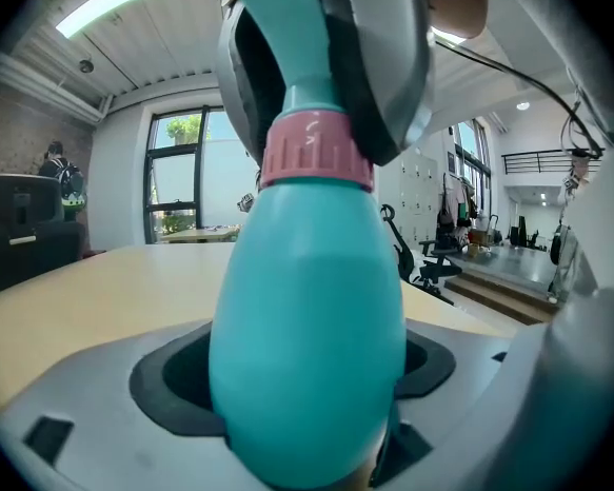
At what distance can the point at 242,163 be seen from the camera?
6.687ft

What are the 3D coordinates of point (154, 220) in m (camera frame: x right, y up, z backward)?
(-2.322, 0.372, -1.839)

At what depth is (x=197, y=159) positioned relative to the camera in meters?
1.815

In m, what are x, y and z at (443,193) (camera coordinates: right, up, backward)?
(2.638, 0.987, -2.470)

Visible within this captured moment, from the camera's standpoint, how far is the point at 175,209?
1.914 metres

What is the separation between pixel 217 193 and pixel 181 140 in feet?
3.321

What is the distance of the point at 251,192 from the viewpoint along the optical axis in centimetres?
215.9

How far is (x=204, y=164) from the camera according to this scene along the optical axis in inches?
74.22

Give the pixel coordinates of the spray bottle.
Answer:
(308,331)

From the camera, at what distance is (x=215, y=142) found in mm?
1851

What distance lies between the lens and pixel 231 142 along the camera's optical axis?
6.291ft

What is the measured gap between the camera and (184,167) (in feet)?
5.924

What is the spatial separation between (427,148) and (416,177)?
1299 mm

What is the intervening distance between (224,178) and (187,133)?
938 mm

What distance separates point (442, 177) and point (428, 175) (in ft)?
3.282
